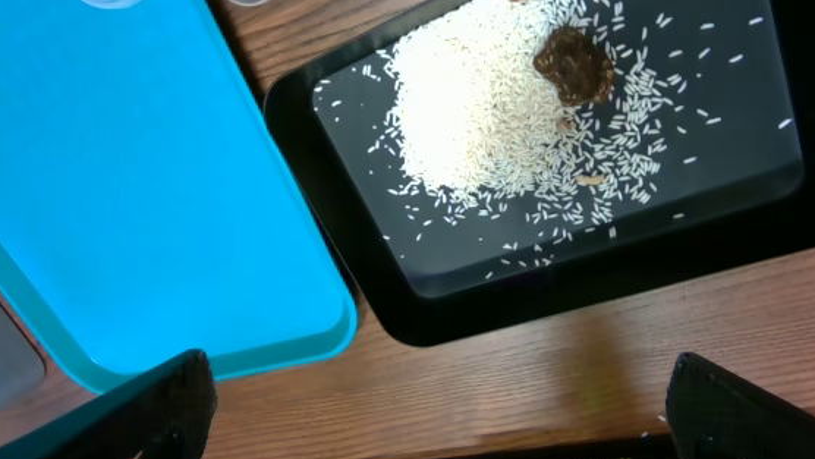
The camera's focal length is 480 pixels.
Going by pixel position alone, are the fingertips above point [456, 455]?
yes

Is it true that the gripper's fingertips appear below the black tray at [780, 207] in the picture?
yes

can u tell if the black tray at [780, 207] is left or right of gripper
right

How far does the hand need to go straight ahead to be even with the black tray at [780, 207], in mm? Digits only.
171

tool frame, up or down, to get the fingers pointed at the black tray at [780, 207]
down

